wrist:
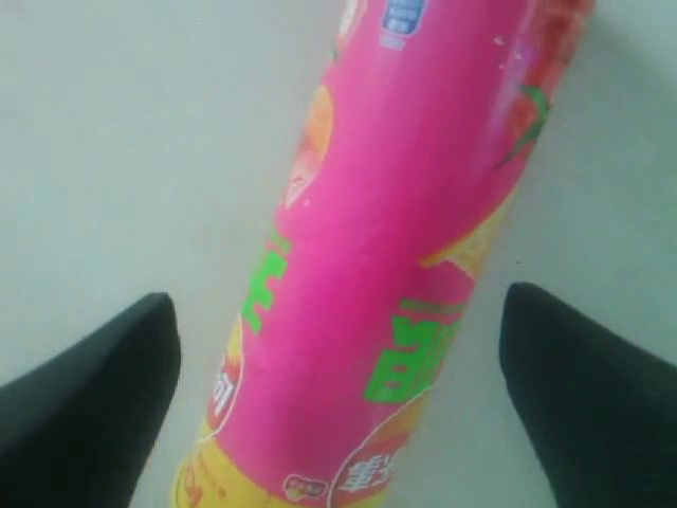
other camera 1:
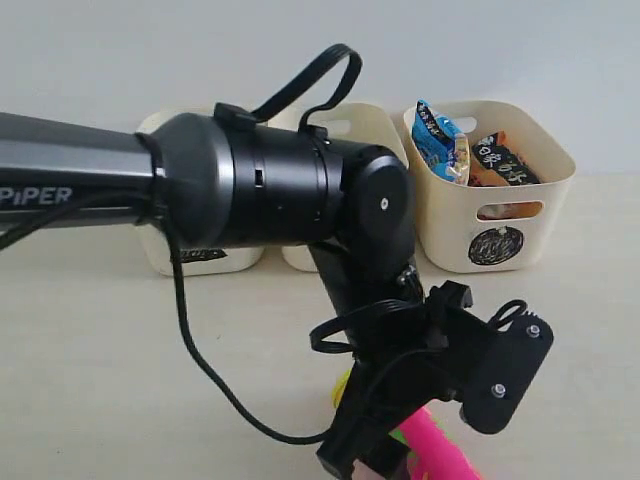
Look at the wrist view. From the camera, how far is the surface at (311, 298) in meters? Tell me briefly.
0.122 m, roughly.
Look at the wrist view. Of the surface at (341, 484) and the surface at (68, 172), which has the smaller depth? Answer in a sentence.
The surface at (341, 484) is nearer.
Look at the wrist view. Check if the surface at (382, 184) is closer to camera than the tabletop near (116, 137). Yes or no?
Yes.
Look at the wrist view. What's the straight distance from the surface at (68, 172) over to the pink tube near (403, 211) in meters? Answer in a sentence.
I get 0.145 m.
